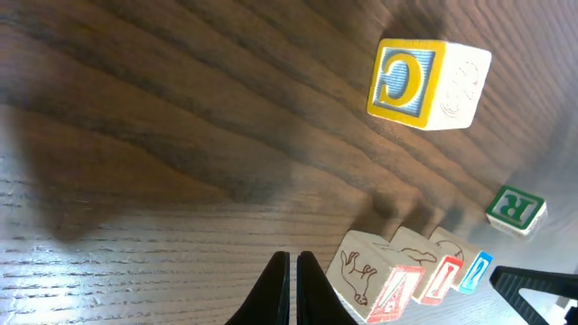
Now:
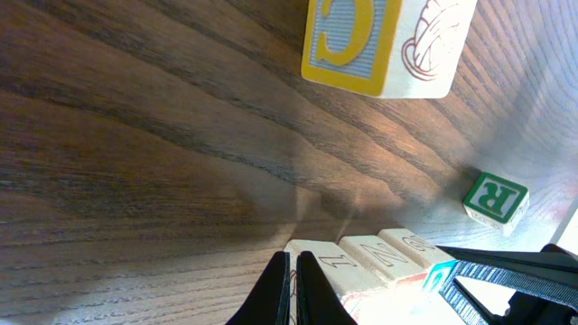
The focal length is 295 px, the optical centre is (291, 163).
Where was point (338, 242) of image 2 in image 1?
[383, 235]
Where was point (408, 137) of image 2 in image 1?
[438, 154]
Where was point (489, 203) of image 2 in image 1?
[510, 212]
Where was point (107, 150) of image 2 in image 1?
[255, 160]
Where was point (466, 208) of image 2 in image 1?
[488, 217]
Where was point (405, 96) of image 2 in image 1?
[441, 128]
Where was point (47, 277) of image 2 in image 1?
[213, 239]
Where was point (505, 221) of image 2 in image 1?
[524, 228]
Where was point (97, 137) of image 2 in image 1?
[252, 152]
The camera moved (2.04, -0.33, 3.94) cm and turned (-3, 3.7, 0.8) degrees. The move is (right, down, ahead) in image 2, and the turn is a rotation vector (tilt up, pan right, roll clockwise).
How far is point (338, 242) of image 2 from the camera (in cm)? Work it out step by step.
In image 1: (383, 235)
Lens distortion: small
With the camera's turn undone = (383, 235) rotated by (3, -3.7, -0.8) degrees = (362, 217)
Shift in y = 217 - 242 = -25 px
Pixels from centre = 217 - 163 = 54 px
Depth = (focal length · move down - pixels from centre · move ahead) / shift = (295 · (-0.33) - 54 · 3.94) / (-25) = (-97.35 - 212.76) / (-25) = -310.11 / (-25) = 12.4 cm
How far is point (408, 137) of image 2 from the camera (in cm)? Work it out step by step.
In image 1: (438, 154)
Lens distortion: small
With the camera's turn undone = (438, 154) rotated by (3, -3.7, -0.8) degrees = (415, 137)
Shift in x = 415 - 408 = 7 px, too small to triangulate
Depth ≈ 13.4 cm
